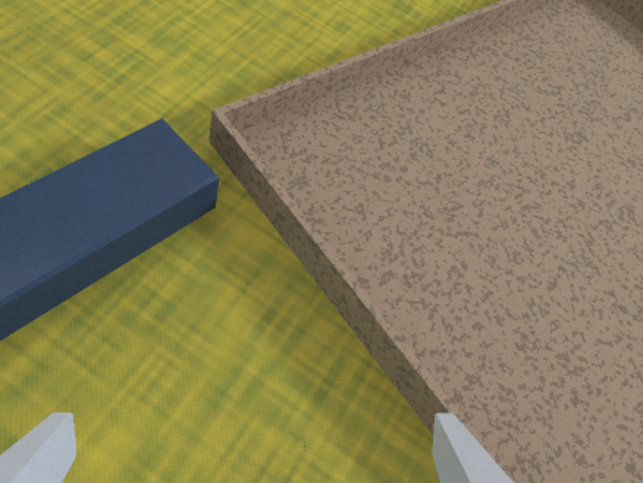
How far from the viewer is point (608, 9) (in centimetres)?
38.9

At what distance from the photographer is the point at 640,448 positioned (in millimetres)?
226

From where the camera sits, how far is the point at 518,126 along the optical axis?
1.003ft

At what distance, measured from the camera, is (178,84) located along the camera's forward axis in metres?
0.269

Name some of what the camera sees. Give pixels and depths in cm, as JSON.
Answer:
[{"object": "tray", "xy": [499, 226], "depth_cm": 26.6}, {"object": "block", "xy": [63, 232], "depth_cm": 19.1}]

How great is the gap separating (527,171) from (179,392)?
20.2 centimetres

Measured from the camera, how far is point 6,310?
0.179 metres

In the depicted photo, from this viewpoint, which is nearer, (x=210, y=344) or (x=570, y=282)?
(x=210, y=344)

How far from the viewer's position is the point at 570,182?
0.960 feet

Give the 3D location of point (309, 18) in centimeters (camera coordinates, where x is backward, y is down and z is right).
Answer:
(-31.7, -12.8, -0.7)

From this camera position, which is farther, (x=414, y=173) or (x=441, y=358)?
(x=414, y=173)

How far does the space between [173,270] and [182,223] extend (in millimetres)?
20

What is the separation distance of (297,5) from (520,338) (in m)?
0.218

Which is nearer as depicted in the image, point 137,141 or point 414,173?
point 137,141

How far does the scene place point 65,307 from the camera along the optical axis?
0.202 m

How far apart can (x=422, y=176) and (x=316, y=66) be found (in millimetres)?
85

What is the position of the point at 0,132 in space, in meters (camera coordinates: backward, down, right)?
(-0.233, -0.046, -0.137)

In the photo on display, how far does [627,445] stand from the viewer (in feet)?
0.738
